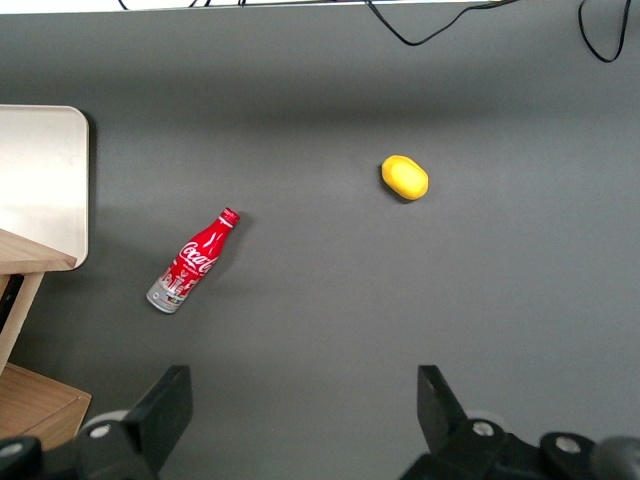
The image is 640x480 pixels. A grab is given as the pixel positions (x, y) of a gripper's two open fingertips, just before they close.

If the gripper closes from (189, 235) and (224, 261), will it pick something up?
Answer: Yes

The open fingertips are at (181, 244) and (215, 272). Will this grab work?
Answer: Yes

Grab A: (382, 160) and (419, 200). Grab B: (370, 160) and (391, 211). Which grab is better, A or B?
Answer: A

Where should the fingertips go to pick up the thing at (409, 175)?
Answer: [[388, 195], [417, 161]]

